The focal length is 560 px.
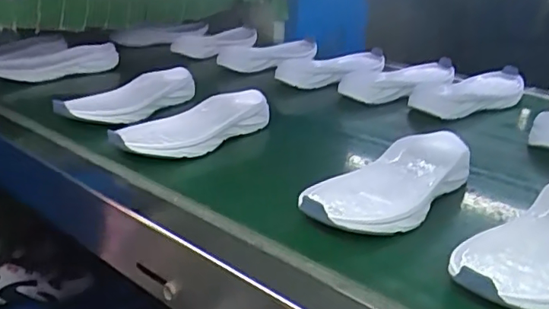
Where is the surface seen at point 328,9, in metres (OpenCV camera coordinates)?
(0.137, -0.365, 1.400)

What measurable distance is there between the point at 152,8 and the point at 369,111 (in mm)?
476

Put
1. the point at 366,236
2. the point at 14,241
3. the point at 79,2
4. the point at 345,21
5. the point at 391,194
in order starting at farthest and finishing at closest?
the point at 345,21
the point at 14,241
the point at 79,2
the point at 391,194
the point at 366,236

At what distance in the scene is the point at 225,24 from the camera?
1188mm

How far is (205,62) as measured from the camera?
1.06 m

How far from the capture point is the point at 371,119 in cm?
79.4

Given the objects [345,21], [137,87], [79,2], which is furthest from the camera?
[345,21]

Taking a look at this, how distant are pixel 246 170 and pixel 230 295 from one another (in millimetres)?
174

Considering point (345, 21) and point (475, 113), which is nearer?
point (475, 113)

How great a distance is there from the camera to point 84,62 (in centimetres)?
93.9

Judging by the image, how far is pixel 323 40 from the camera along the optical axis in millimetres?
1480

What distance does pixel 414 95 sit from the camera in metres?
0.79

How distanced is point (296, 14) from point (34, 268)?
30.57 inches

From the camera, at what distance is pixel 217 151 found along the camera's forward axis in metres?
0.65

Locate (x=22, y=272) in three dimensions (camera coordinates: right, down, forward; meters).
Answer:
(-0.444, 0.207, 0.979)

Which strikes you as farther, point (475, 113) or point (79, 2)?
point (79, 2)

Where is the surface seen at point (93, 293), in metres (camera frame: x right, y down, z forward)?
(-0.317, 0.243, 0.971)

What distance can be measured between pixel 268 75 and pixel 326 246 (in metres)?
0.57

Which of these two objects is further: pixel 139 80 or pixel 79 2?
pixel 79 2

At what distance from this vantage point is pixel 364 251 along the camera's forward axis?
46.5 cm

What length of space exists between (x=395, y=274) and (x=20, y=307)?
30.72 inches

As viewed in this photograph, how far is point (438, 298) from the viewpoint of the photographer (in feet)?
1.36

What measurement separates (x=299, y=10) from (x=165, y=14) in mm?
351
